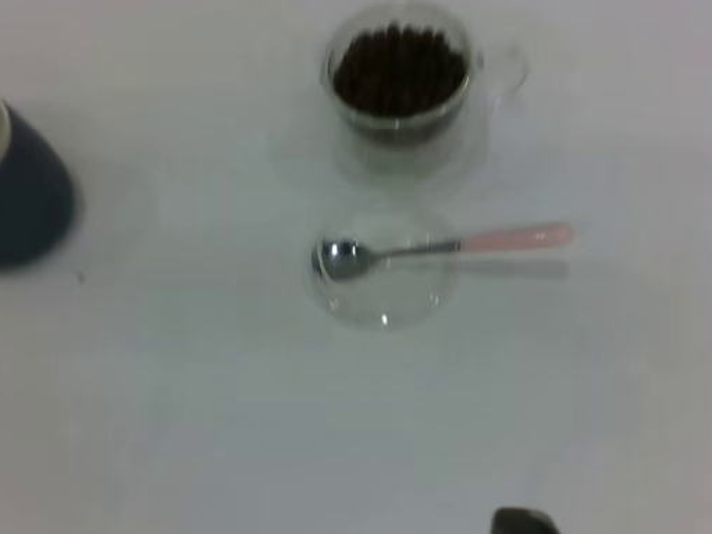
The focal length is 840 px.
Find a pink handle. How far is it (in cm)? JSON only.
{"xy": [552, 235], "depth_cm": 49.7}
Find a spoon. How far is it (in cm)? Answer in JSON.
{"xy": [340, 260], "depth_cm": 50.6}
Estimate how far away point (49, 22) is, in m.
0.622
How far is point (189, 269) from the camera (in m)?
0.523
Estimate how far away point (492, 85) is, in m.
0.545
